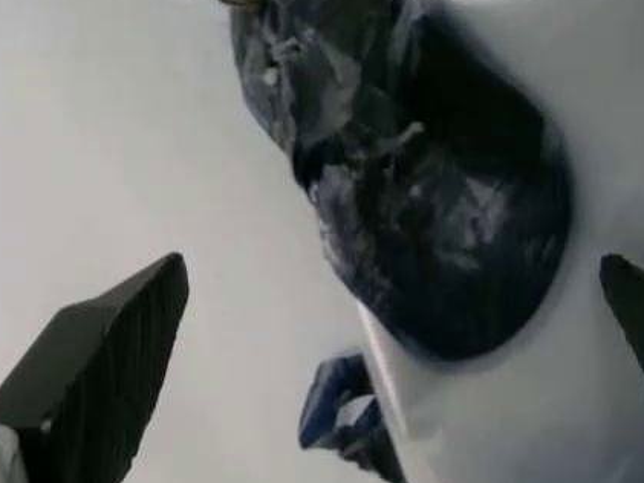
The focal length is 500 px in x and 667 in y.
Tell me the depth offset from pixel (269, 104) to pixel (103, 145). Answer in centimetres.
~9.9 centimetres

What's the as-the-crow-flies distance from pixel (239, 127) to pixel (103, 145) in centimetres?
~8.9 centimetres

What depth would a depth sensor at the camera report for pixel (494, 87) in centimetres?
~11.8 centimetres

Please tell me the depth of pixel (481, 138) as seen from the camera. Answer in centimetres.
~12.0 centimetres

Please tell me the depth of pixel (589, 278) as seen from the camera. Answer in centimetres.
~12.2 centimetres

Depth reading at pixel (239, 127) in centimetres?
~18.9 centimetres

